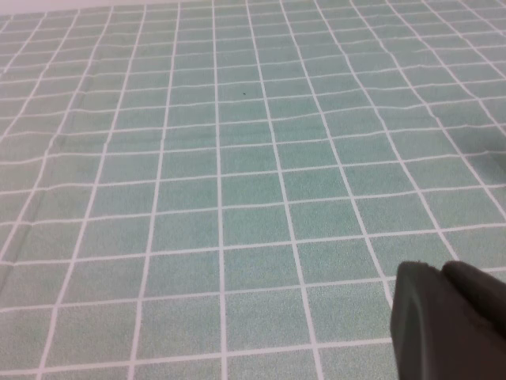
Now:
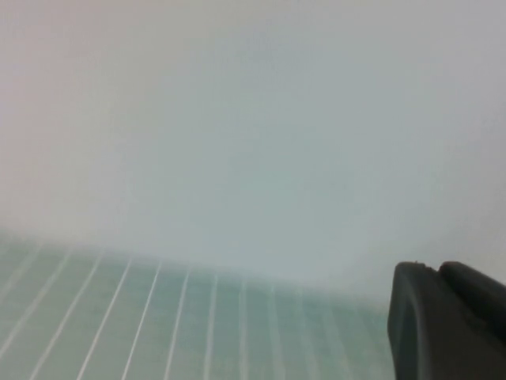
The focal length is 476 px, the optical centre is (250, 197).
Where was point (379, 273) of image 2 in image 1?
out of view
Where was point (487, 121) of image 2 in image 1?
out of view
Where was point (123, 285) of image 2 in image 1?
out of view
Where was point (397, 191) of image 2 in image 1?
out of view
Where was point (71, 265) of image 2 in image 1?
out of view
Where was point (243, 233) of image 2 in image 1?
out of view
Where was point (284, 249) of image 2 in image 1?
out of view
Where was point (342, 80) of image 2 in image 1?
out of view
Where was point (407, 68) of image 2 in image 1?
out of view
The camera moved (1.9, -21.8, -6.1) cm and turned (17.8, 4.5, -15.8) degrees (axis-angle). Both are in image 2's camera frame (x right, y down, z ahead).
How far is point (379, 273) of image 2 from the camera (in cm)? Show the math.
In image 1: out of view, so can't triangulate
Depth by eye ~ 61.2 cm
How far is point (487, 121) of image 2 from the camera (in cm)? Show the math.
In image 1: out of view, so can't triangulate
Depth by eye ~ 51.8 cm
